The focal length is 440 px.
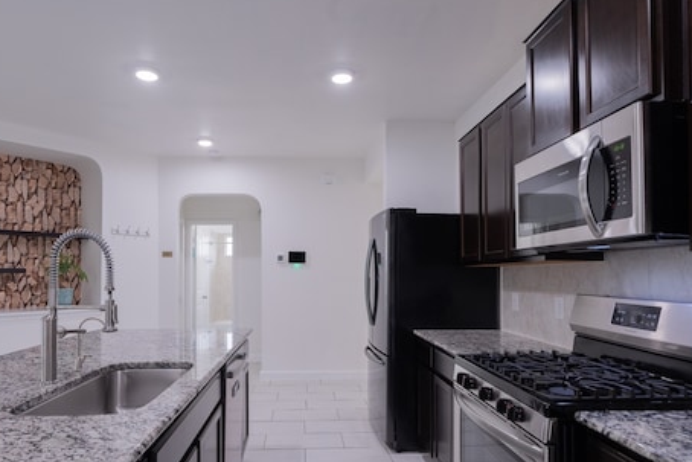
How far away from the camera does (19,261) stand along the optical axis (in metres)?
4.38

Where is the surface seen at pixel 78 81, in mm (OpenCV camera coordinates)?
(-1867, -1030, 3071)

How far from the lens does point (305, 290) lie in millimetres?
5142

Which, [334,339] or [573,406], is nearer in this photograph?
[573,406]

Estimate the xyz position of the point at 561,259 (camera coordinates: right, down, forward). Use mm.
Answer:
(1028, 148, 2201)

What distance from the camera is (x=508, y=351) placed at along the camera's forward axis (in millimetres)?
2247

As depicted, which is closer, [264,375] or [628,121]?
[628,121]

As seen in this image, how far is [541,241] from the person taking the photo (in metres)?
1.90

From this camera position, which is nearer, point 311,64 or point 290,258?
point 311,64

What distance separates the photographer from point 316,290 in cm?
515

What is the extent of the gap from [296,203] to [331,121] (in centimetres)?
147

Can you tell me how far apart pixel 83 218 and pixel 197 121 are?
1988mm

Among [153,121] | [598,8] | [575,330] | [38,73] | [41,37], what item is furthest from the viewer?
[153,121]

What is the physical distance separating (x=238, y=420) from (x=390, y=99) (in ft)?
8.20

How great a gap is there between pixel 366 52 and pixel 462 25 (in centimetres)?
56

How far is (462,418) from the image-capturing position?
76.5 inches

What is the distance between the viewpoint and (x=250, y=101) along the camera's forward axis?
3.48 meters

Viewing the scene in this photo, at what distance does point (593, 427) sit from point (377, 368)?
84.8 inches

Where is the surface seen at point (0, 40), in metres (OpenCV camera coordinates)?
(-1.98, -1.08, 2.51)

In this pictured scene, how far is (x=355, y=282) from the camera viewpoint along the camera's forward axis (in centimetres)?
522

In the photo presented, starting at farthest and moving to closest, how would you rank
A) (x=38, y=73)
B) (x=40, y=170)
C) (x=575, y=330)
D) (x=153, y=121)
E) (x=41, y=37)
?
(x=40, y=170) → (x=153, y=121) → (x=38, y=73) → (x=41, y=37) → (x=575, y=330)

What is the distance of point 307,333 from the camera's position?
5.13m

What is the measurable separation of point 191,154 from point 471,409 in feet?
14.0
